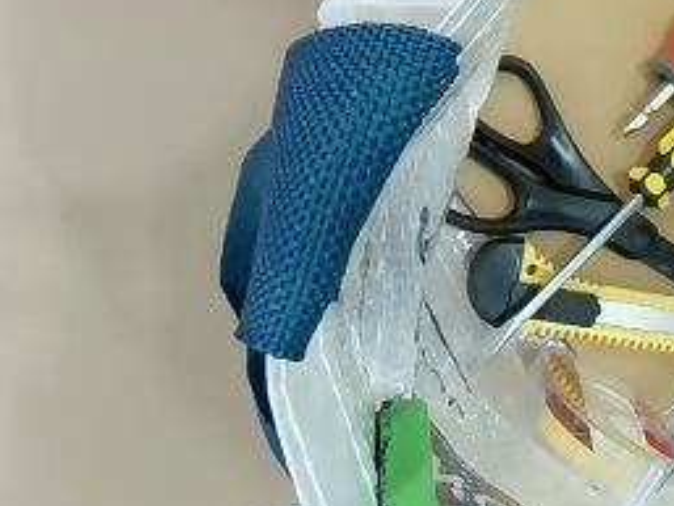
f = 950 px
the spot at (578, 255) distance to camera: 33.8 cm
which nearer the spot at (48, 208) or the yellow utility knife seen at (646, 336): the yellow utility knife seen at (646, 336)
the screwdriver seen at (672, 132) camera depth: 33.4 cm
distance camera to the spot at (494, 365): 33.7 cm
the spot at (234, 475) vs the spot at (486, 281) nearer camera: the spot at (486, 281)
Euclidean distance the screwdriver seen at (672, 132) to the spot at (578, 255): 5.8 cm
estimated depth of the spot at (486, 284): 33.1 cm
